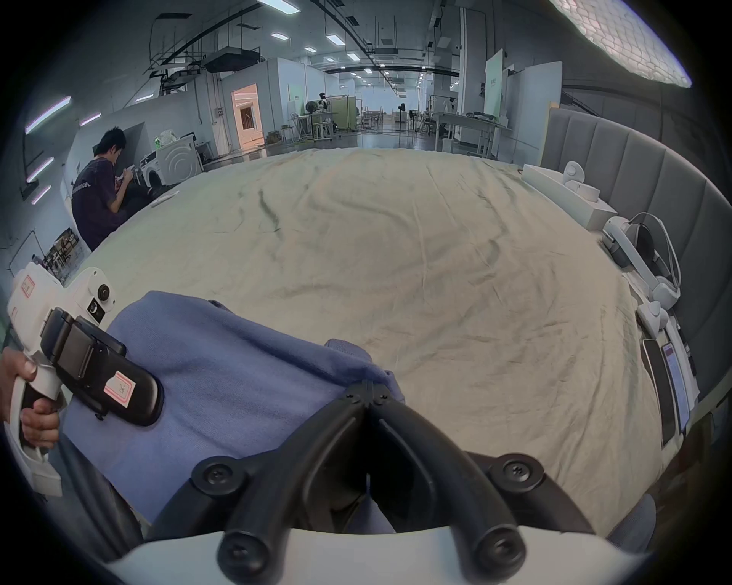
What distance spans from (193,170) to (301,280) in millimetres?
3013

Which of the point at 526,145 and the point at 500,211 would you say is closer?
the point at 500,211

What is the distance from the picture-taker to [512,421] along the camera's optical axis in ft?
0.37

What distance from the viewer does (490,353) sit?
154 millimetres

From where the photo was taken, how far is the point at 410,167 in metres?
0.53

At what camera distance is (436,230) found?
28.3cm

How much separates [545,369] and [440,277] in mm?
138

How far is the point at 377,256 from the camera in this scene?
0.793ft

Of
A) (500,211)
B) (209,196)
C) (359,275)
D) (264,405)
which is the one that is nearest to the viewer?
(264,405)

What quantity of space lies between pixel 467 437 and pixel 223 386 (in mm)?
158

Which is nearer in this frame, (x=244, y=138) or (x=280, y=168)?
(x=280, y=168)

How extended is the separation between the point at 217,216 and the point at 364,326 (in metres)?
0.40

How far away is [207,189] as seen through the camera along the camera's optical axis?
1.840ft

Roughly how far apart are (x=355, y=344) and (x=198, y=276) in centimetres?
22.8

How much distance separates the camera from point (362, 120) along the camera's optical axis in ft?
16.48

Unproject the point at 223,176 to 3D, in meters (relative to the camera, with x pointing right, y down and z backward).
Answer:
(-0.571, -0.464, -0.667)

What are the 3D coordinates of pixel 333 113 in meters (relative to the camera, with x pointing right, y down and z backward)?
(-0.932, -5.150, -4.813)

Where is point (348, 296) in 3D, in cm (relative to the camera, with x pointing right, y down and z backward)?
(-1.6, 0.3, -20.0)

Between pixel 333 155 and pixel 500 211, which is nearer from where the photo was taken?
pixel 500 211

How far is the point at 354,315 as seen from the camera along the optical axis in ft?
0.61

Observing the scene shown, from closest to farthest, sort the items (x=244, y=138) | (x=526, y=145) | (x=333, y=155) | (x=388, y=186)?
(x=388, y=186), (x=333, y=155), (x=526, y=145), (x=244, y=138)

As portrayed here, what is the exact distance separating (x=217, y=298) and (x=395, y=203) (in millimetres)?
302

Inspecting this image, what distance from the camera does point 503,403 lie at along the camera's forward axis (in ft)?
0.41
